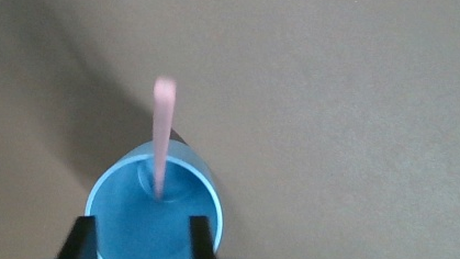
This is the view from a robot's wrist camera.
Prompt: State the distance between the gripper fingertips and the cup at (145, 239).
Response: Roughly 5.3in.

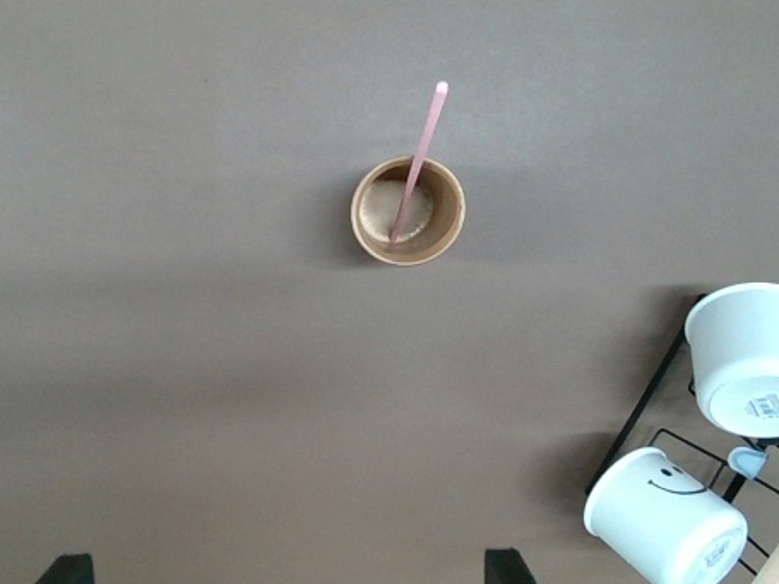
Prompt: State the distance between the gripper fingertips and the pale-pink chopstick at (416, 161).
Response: Roughly 14.4in.

